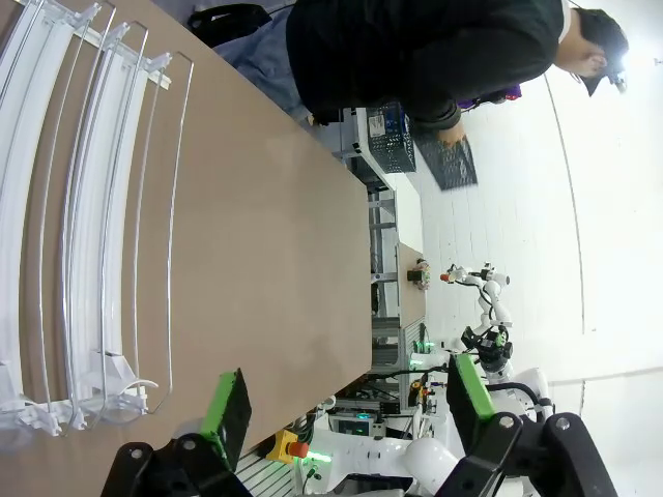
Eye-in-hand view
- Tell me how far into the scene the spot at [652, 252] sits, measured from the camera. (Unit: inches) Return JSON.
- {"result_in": 131}
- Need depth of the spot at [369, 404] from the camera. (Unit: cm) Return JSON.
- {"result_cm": 273}
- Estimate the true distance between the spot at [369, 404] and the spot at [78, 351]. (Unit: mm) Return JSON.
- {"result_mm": 2719}
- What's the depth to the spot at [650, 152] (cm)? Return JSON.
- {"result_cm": 330}
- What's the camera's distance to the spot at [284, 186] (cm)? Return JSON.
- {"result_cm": 69}
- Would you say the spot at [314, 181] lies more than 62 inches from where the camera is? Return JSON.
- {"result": false}
